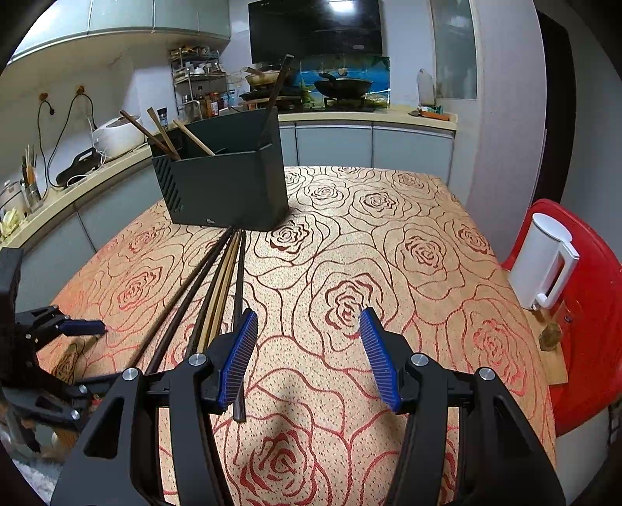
[request] Out of the spot at (337,161) and the spot at (256,173), which is closer in?
[reply] the spot at (256,173)
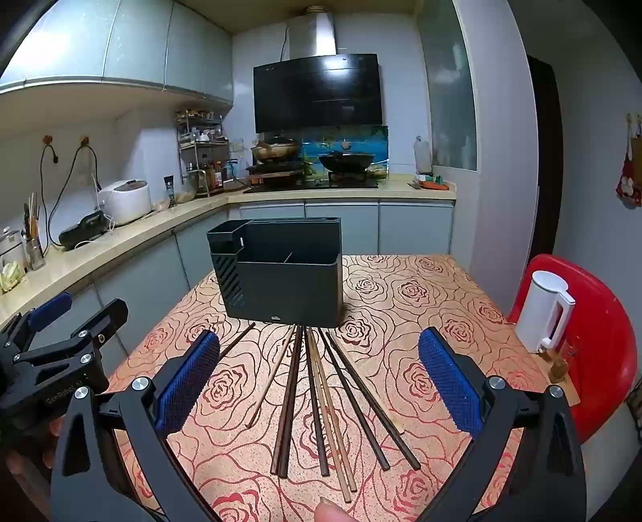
[request] Out of the spot at (270,214) and the spot at (141,244), which is closer in?
[reply] the spot at (141,244)
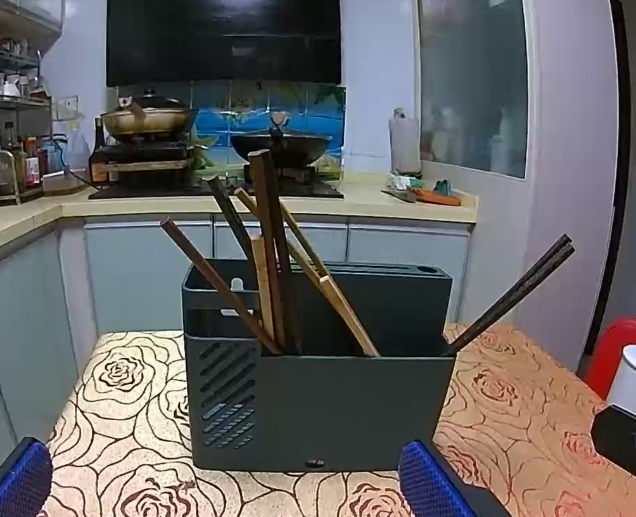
[request] Out of the spot at (245,51) and the spot at (304,462), which is closer in?
[reply] the spot at (304,462)
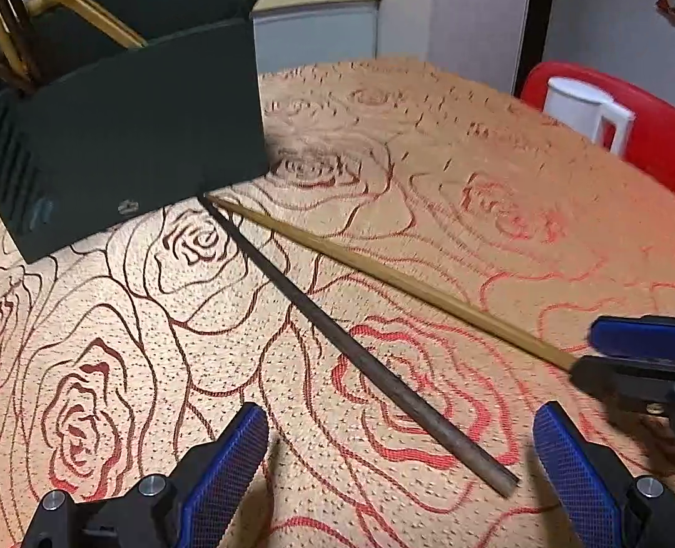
[request] Out of the spot at (411,472) and the spot at (292,7), which is closer in?
[reply] the spot at (411,472)
